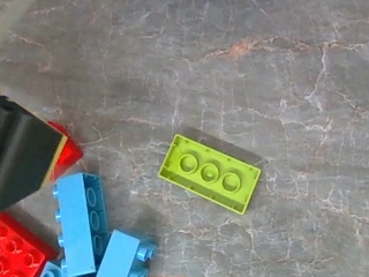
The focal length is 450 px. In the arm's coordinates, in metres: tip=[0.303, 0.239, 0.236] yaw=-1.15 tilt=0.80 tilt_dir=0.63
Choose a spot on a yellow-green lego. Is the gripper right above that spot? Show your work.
Yellow-green lego: pixel (210, 172)
Spot straight below the gripper: (268, 232)
Offset right in the picture ≈ -0.037 m
Offset up in the picture ≈ 0.040 m
Picture right, in the arm's axes = (cos(yaw), sin(yaw)) = (cos(-1.15), sin(-1.15)) = (0.408, -0.913)
Picture up, in the arm's axes = (-sin(yaw), cos(yaw)) = (0.913, 0.408)
Move = offset right × picture right + offset up × picture up = -0.037 × (0.408, -0.913) + 0.040 × (0.913, 0.408) = (0.021, 0.050) m
New position = tip + move = (0.303, 0.239) + (0.021, 0.050) = (0.324, 0.289) m
Distance to move = √(0.021² + 0.050²) = 0.054 m
Lined up (within 0.02 m)? 0.054 ≥ 0.02, so no
